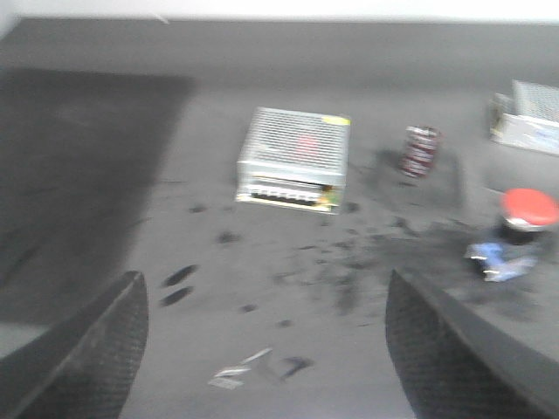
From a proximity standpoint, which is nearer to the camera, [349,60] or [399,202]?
[399,202]

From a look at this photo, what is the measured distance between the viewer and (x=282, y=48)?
719 mm

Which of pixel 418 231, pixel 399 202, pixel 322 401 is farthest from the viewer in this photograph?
pixel 399 202

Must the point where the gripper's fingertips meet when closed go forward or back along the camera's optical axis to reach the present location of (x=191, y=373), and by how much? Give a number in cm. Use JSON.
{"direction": "forward", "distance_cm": 18.5}

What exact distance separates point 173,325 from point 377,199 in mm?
239

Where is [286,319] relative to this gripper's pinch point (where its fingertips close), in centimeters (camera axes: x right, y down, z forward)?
(1.3, 7.2, 21.9)

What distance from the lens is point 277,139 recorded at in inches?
17.91

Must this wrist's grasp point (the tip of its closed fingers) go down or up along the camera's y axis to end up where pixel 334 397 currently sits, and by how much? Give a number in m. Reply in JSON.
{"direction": "down", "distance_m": 0.112}

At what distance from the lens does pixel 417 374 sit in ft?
0.333

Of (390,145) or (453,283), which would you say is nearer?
(453,283)

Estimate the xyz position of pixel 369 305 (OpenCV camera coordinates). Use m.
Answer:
(0.081, 0.093, 0.353)

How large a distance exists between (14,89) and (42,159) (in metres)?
0.179

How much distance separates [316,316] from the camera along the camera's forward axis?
343 millimetres

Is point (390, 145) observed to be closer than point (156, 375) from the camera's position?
No

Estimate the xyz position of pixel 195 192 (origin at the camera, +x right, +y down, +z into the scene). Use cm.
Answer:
(-7.7, 0.2, 44.6)

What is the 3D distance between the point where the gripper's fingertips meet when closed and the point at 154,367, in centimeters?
22.6

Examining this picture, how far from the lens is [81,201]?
1.414ft

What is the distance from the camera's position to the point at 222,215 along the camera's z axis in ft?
1.388

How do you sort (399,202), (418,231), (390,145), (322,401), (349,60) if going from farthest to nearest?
(349,60), (390,145), (399,202), (418,231), (322,401)

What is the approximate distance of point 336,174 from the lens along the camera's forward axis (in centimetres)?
41.3

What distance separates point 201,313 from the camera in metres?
0.341

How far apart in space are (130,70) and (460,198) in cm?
48.6

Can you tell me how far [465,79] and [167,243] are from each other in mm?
514

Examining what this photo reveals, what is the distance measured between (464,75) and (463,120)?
5.28 inches

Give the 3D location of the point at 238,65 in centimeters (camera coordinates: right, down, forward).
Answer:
(-4.8, -19.2, 66.5)

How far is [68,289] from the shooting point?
35.5cm

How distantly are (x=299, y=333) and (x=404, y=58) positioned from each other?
0.532 m
